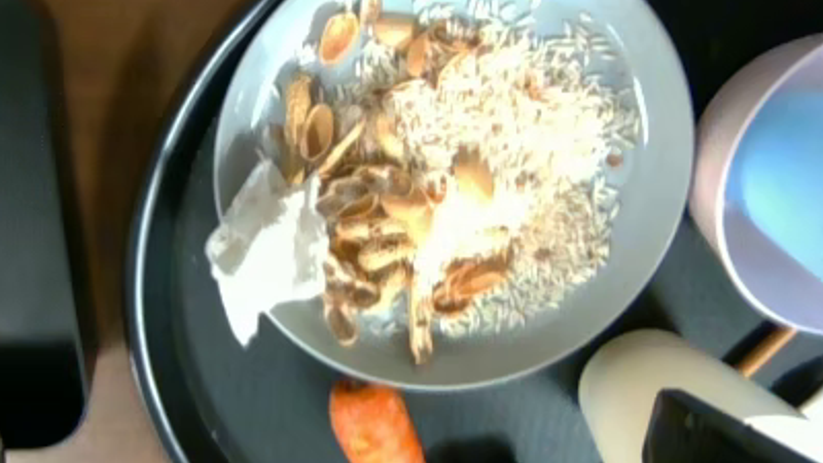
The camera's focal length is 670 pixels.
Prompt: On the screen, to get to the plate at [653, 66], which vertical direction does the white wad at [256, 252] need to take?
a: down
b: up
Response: b: up

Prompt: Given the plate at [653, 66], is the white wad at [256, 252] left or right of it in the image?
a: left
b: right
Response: a: left

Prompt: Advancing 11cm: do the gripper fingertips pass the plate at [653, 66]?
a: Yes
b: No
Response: b: No

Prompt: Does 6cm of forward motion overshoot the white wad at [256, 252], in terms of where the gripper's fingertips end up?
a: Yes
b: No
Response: b: No

